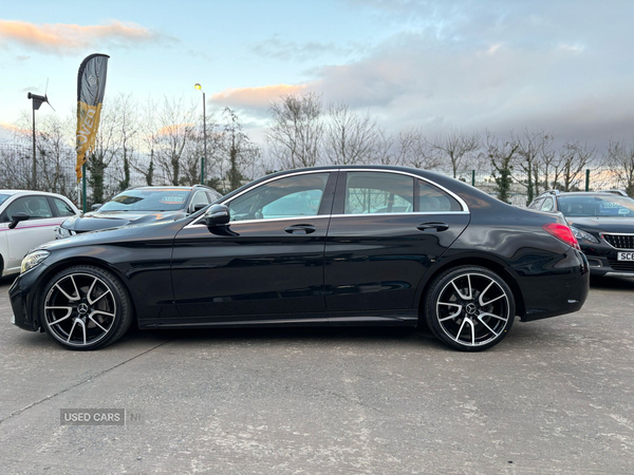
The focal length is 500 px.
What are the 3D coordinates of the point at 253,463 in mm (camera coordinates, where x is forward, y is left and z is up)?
(2469, 318, -1129)

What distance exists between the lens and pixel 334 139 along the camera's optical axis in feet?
71.7

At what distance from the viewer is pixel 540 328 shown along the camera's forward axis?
16.9ft

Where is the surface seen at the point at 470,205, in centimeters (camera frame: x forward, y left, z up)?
(443, -137, 29)

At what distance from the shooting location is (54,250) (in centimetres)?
445

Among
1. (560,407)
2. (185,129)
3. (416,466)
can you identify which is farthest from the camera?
(185,129)

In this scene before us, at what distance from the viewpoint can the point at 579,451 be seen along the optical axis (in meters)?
2.59

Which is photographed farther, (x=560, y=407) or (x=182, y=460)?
(x=560, y=407)

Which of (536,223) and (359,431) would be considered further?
(536,223)

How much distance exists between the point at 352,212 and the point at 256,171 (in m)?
22.1

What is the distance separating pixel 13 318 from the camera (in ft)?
14.8

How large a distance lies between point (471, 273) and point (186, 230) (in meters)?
2.53

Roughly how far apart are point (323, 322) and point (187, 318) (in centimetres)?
120

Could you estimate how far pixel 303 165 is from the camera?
22234mm

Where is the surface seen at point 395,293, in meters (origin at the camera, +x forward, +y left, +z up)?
(4.31, -0.68, -0.49)

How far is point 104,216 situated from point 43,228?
128 centimetres

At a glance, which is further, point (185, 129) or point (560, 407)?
point (185, 129)

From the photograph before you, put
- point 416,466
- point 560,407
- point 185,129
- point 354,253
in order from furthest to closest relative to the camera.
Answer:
point 185,129 → point 354,253 → point 560,407 → point 416,466

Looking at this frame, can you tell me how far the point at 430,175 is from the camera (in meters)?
4.59

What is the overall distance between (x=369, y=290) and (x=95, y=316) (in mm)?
2442

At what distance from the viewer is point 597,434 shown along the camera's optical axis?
2779 mm

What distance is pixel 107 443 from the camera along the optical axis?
106 inches

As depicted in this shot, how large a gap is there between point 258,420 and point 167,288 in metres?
1.80
